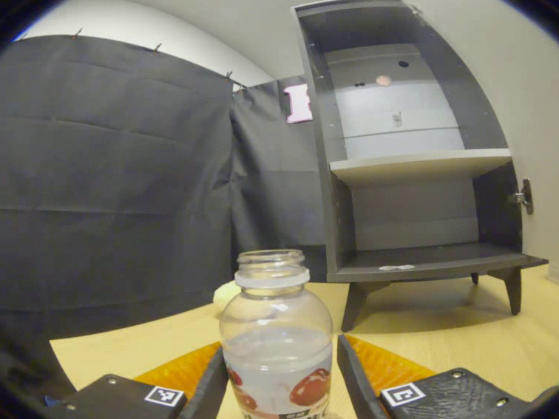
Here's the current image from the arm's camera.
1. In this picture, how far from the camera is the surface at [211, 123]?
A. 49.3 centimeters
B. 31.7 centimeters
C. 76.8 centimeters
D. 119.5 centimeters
D. 119.5 centimeters
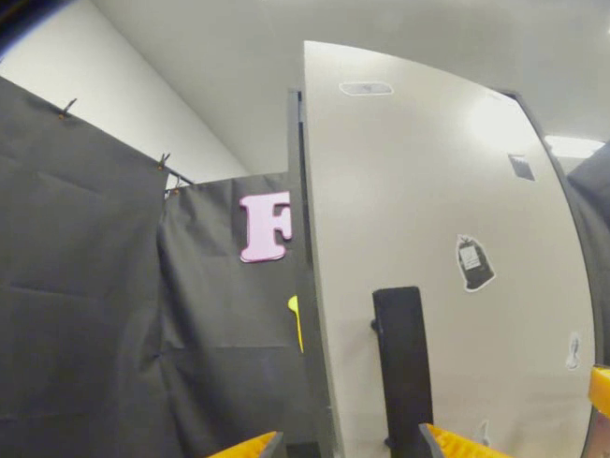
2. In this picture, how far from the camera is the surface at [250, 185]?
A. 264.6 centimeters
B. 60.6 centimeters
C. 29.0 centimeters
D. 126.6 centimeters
D. 126.6 centimeters
